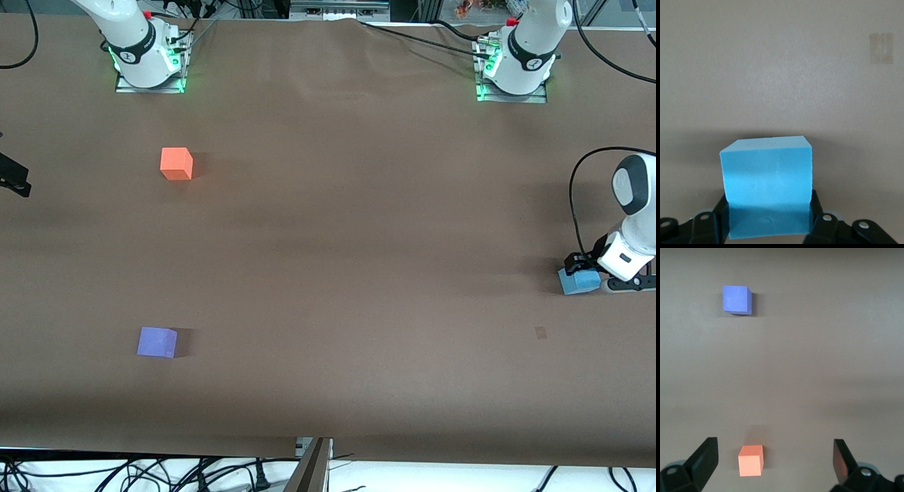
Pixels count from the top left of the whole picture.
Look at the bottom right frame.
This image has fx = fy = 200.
how much further does the gripper need to advance to be level with the purple block seen at x=736, y=299 -> 34.3 centimetres
Relative to the hand, does the purple block seen at x=736, y=299 fall on the left or right? -> Left
What planar nudge makes the fingers point straight at the orange block seen at x=751, y=460? -> Left 9.6 centimetres / down 23.6 centimetres
Give the along-axis distance from the fingertip plane to the orange block seen at x=751, y=460. -> 36.2 centimetres
